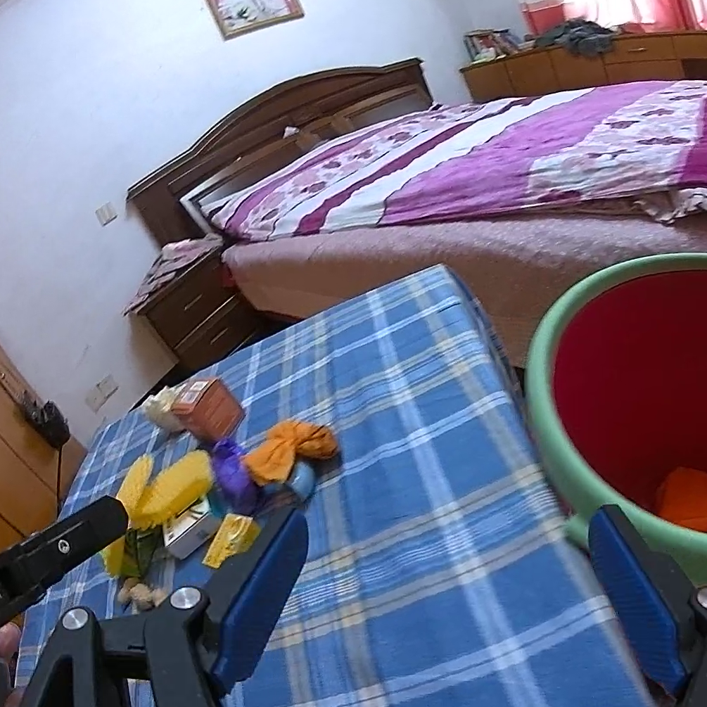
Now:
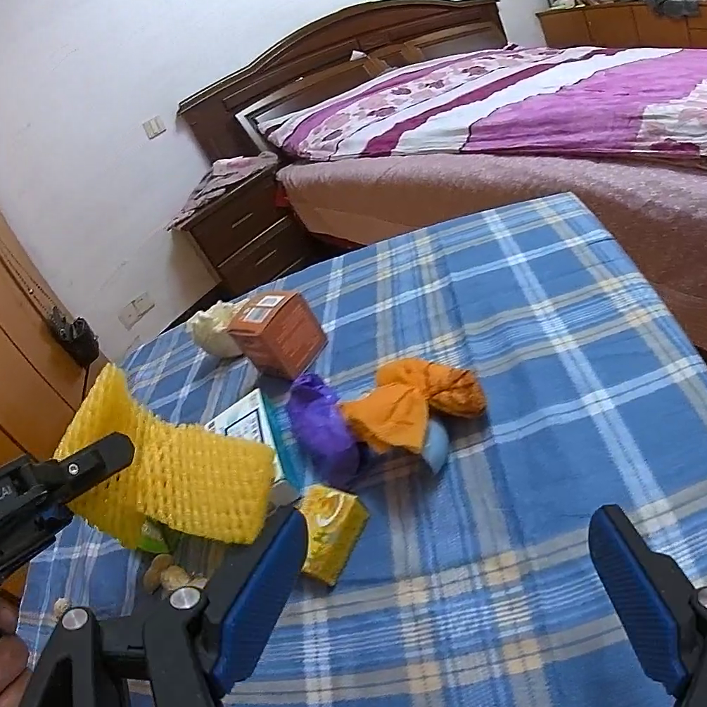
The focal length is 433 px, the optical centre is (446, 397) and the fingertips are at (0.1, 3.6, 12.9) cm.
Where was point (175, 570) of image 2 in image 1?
[140, 587]
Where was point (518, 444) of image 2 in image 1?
[359, 474]
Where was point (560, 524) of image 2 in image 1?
[381, 525]
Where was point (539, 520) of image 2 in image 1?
[368, 523]
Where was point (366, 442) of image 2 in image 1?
[256, 481]
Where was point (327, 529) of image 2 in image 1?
[234, 541]
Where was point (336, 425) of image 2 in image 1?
[242, 472]
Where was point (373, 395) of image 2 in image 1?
[259, 448]
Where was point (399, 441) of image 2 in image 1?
[272, 476]
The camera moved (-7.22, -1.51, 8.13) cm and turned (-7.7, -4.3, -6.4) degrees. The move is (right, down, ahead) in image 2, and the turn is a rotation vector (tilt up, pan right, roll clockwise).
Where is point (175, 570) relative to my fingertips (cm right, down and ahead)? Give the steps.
Match in image 1: (140, 587)
Lens distortion: too large to triangulate
Depth by eye ~ 19.4 cm
Right of the camera ~ -15.2 cm
Down from the camera ~ 9.8 cm
From the fingertips = (right, down, depth) - fingertips = (-15.2, 9.8, 19.4) - (0.1, 3.6, 12.9) = (-15.3, 6.2, 6.5) cm
Is that point where the fingertips would close? no
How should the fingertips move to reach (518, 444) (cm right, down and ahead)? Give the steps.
Match in image 1: (359, 474)
Lens distortion: small
Corrected for the turn = (359, 474) rotated by (7.7, 4.3, 6.4) degrees = (389, 406)
Parallax in x = 389 - 518 = -129 px
Pixels from centre = 389 - 446 = -57 px
Depth = (focal length * move right - pixels from centre * move ahead) / parallax = (433 * (-7.22) - (-57) * 8.13) / (-129) = (-3126.26 - (-463.41)) / (-129) = -2662.85 / (-129) = 20.6 cm
Right of the camera = (x - centre x) * depth / focal length = (518 - 446) * 20.6 / 433 = 3.4 cm
Down from the camera = (y - centre y) * depth / focal length = (444 - 397) * 20.6 / 433 = 2.2 cm
From the fingertips = (right, down, depth) - fingertips = (3.4, 2.2, 20.6) - (0.1, 3.6, 12.9) = (3.3, -1.4, 7.7) cm
Is that point where the fingertips would close? no
